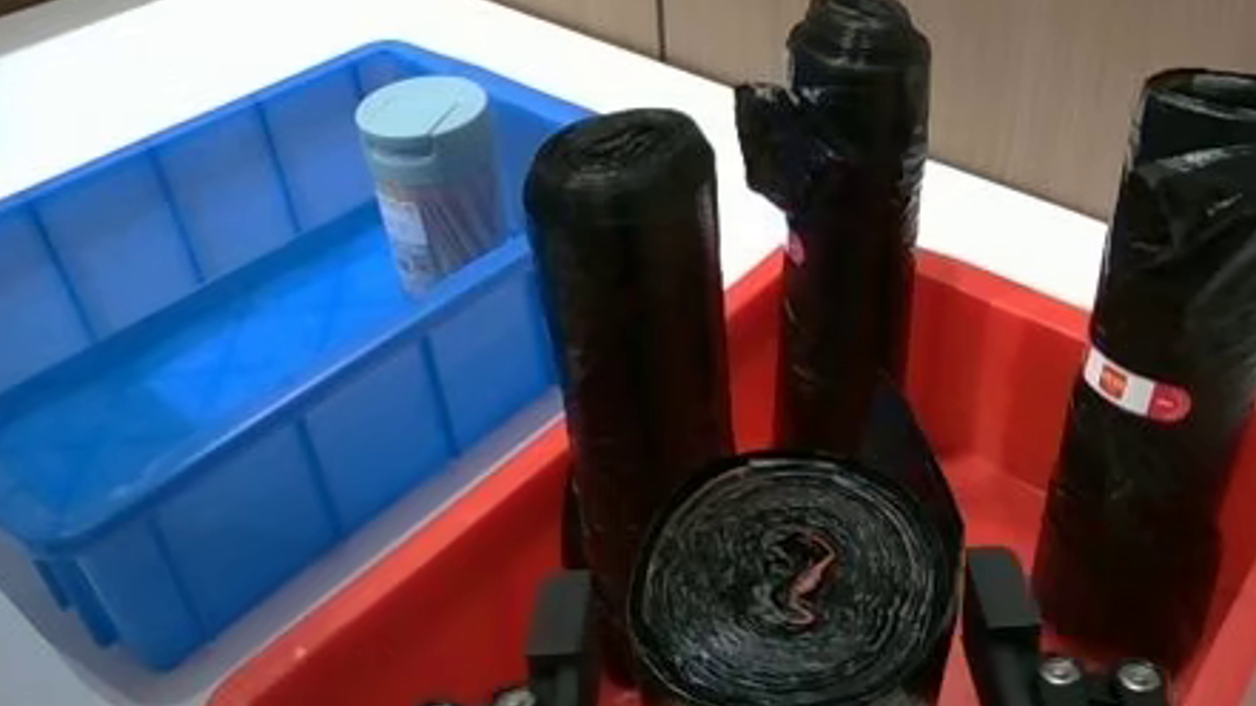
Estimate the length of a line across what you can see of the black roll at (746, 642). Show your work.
Actual size ≈ 4.4 cm
Opposite edges: (635, 654), (949, 623)
Apparent size = √((949 − 635)² + (654 − 623)²) = 316 px
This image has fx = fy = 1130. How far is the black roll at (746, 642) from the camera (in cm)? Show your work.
Depth = focal length × actual size ÷ apparent size = 1130 × 4.4 ÷ 316 = 15.7 cm
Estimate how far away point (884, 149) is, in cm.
30.2
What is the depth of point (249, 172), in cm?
45.6
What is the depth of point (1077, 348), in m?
0.331
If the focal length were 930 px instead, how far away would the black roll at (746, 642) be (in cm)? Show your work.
Depth = focal length × actual size ÷ apparent size = 930 × 4.4 ÷ 316 = 12.9 cm
